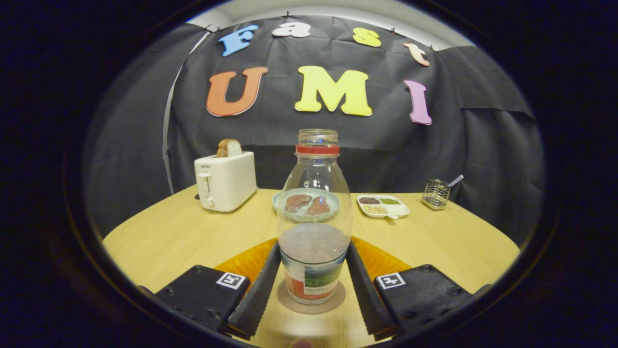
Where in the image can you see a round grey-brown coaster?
[312,309]

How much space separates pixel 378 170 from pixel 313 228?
657 millimetres

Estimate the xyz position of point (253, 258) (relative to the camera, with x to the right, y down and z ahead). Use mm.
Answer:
(-45, 68, 99)

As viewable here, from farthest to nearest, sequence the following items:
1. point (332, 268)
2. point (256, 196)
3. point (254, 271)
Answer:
point (256, 196)
point (332, 268)
point (254, 271)

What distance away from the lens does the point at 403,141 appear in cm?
65.3

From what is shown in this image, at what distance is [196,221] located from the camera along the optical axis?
0.30m

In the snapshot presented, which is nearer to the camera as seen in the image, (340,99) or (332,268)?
(332,268)

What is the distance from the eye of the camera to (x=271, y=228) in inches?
13.33

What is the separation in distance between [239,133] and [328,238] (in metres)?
0.63

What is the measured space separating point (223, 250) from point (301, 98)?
2.132 feet

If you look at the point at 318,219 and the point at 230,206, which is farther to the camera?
the point at 230,206

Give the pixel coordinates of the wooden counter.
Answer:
(183, 237)

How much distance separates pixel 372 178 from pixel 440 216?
1.194 ft

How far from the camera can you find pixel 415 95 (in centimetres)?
59.9

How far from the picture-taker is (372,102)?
605 mm

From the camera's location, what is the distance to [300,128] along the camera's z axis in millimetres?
598

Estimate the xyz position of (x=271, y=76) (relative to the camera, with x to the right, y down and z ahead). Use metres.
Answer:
(-0.188, -0.526, 0.540)

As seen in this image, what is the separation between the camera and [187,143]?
556mm

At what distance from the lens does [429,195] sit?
497 mm
